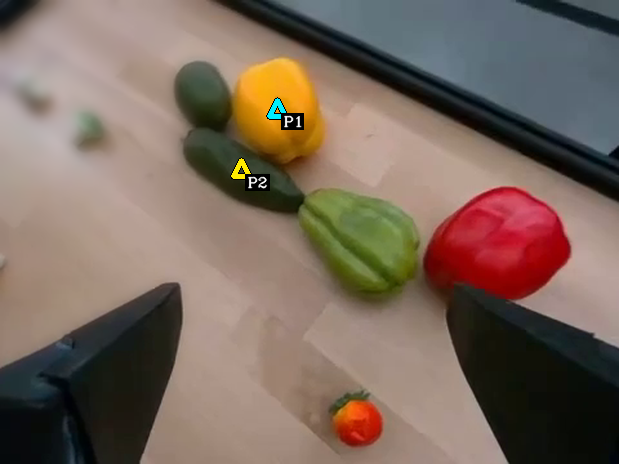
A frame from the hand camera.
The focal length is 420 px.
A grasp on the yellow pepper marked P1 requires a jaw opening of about 7.3 cm.
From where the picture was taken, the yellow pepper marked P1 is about 34.1 cm away.
